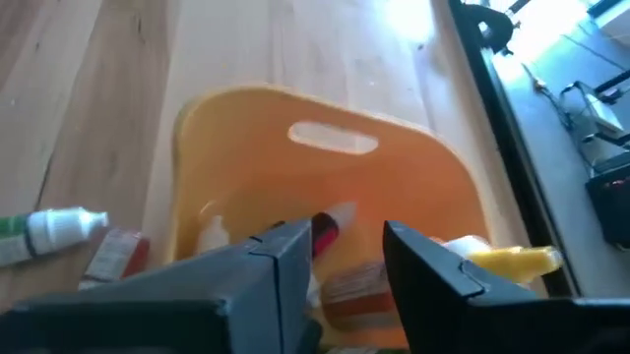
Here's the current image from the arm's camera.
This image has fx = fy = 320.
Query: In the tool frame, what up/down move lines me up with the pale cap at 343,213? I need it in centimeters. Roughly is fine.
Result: 3 centimeters down
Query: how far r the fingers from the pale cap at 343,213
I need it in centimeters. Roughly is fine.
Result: 9 centimeters
